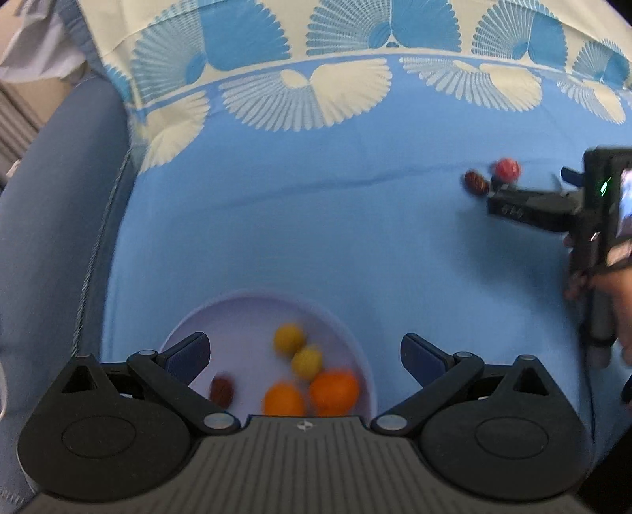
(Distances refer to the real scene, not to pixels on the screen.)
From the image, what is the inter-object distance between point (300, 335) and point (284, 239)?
0.110 m

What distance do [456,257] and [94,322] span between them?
40.8 cm

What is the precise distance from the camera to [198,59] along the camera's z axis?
36.8 centimetres

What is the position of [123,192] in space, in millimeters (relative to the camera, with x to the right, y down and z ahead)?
(-278, -108, 373)

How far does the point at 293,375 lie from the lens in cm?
23.6

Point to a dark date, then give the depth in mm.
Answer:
[221,390], 227 mm

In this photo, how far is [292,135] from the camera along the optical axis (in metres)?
0.369

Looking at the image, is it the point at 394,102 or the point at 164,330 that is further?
the point at 394,102

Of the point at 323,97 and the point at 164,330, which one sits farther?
the point at 323,97

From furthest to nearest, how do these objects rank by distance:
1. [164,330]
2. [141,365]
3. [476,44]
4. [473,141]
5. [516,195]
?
[476,44], [473,141], [164,330], [516,195], [141,365]

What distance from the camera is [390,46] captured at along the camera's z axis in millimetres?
382

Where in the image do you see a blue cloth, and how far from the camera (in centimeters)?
(316, 222), 30.6 centimeters

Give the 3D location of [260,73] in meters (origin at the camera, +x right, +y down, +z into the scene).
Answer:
(-0.077, -0.315, 0.409)

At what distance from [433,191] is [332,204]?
0.113 meters

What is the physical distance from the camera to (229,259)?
306 millimetres

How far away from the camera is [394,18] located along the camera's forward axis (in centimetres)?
34.0

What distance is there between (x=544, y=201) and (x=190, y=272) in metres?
0.363

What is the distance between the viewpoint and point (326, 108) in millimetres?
379

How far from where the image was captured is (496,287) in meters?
0.237

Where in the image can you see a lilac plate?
[348, 336]
